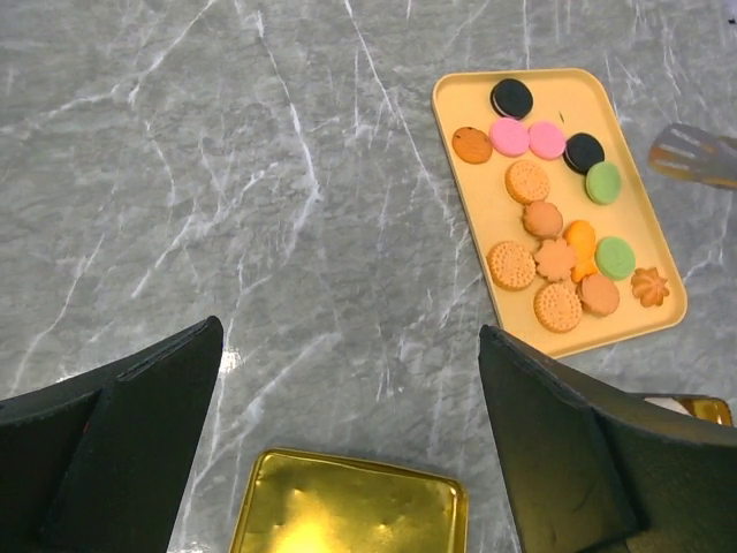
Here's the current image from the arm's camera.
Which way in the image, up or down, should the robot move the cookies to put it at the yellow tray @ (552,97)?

up

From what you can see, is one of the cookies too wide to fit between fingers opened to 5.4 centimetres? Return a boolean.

false

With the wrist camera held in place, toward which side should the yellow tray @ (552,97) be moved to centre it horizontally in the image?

left

